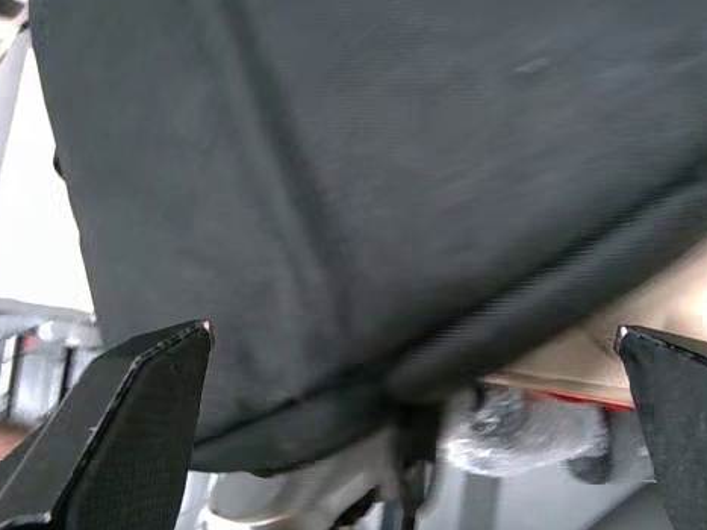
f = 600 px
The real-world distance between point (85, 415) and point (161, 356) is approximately 0.014 m.
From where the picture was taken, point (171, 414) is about 0.084 m away.
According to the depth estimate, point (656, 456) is 0.091 m from the camera.
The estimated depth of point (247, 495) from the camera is 0.389 m.
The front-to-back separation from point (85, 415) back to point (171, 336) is 0.020 m.
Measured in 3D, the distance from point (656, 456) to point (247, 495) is 0.344 m.
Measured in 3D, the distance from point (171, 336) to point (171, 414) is 0.012 m.
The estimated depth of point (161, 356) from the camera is 0.081 m.
